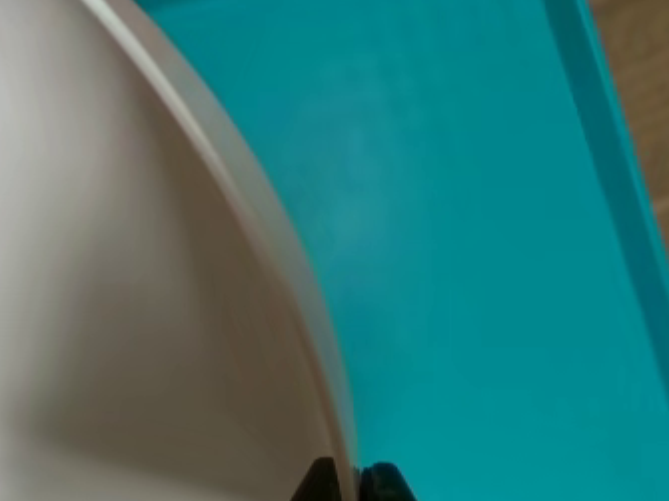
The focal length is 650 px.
From where this photo was taken, how far away is pixel (64, 468)? Tell me briefly.

104 mm or so.

Estimate the camera's range to pixel (200, 408). Tell me briefly.

Roughly 97 mm from the viewpoint.

How far is pixel (128, 468) from me, looking through this camera? Answer in a sentence.

That's 102 mm.

